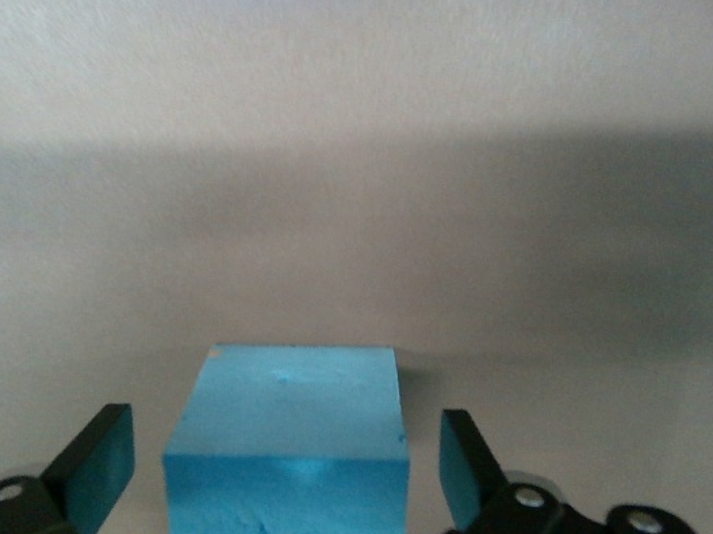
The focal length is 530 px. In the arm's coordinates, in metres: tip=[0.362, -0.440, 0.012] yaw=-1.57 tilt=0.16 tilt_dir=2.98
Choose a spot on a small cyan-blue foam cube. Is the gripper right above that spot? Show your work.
Small cyan-blue foam cube: pixel (287, 456)
Going straight down, the gripper lands at: (287, 436)
Gap right in the image ≈ 0.004 m
Gap up in the image ≈ 0.019 m, after correcting for the viewing angle (in raw pixels, the point is below the landing spot)
Image right, in the arm's axes = (cos(yaw), sin(yaw)) = (cos(-1.57), sin(-1.57)) = (0.001, -1.000)
Image up, in the arm's axes = (-sin(yaw), cos(yaw)) = (1.000, 0.001)
Move = gap right × image right + gap up × image up = 0.004 × (0.001, -1.000) + 0.019 × (1.000, 0.001) = (0.019, -0.004) m
New position = tip + move = (0.362, -0.440) + (0.019, -0.004) = (0.381, -0.444) m
Length of the move = √(0.019² + (-0.004)²) = 0.019 m
Lined up (within 0.02 m)? 0.019 < 0.02, so yes
